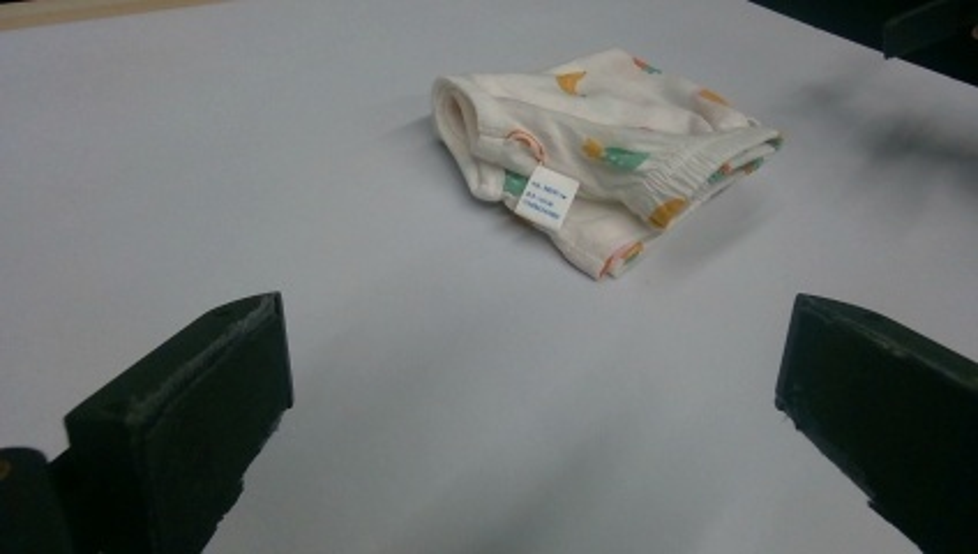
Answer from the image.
<question>Could you estimate how far the white label near (547, 192) is from the camera?</question>
<answer>Approximately 21.6 centimetres.</answer>
<question>What gripper opening do I need for the white label near (547, 192)?</question>
<answer>That'd be about 2.0 centimetres.</answer>
